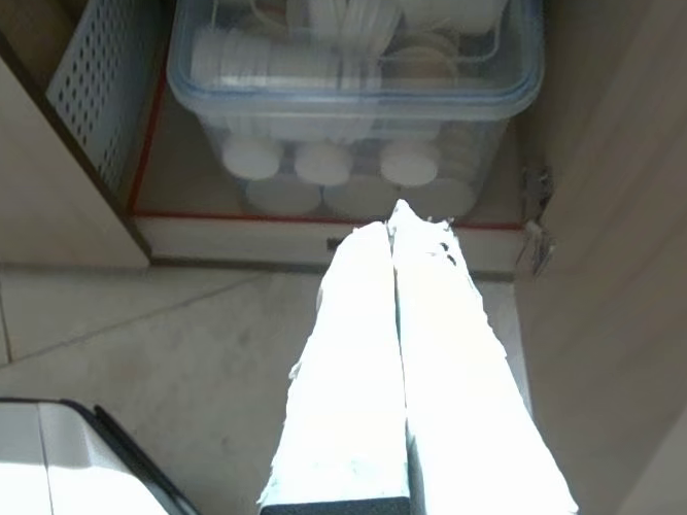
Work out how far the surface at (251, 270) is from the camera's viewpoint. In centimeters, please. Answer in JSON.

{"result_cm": 80.1}

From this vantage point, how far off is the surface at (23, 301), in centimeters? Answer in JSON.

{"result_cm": 79.4}

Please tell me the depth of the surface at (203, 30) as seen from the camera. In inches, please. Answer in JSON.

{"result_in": 22.5}

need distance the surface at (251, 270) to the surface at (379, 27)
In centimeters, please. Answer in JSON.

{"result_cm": 33.6}

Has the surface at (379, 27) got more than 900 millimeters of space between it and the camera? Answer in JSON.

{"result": false}

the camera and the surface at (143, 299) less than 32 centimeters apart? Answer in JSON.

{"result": false}

